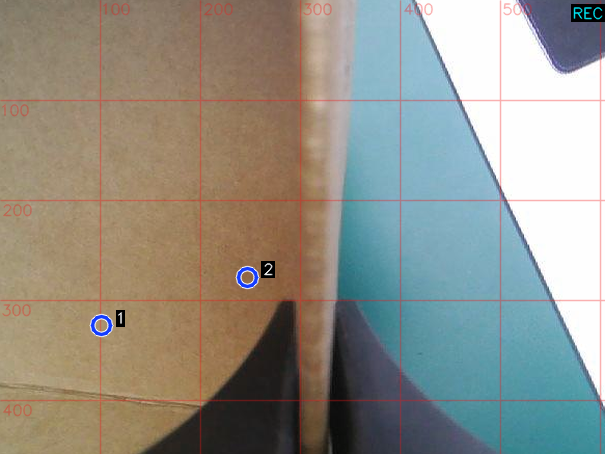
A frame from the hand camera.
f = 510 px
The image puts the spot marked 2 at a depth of 0.190 m.
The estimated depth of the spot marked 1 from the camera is 0.214 m.
